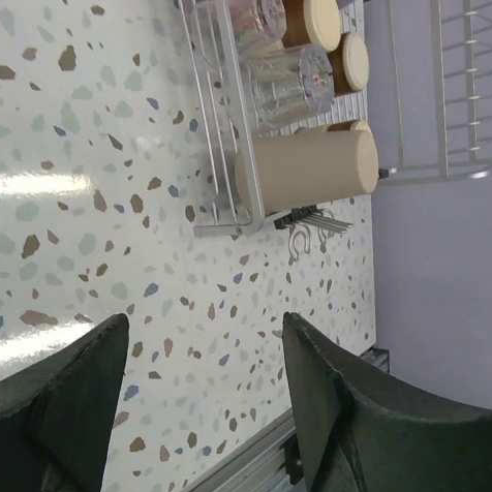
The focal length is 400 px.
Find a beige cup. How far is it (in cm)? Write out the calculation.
Position in the image: (306, 170)
Endpoints: (313, 134), (322, 201)
Size in the image = √((322 - 313)² + (201 - 134)²) = 68 px
Real size ≈ 6.7 cm
Distance from the camera = focal length · real size / size in the image = 400 · 6.7 / 68 = 39.4 cm
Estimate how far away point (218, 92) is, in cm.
48.0
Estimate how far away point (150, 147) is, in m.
0.41
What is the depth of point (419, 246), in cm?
80.5
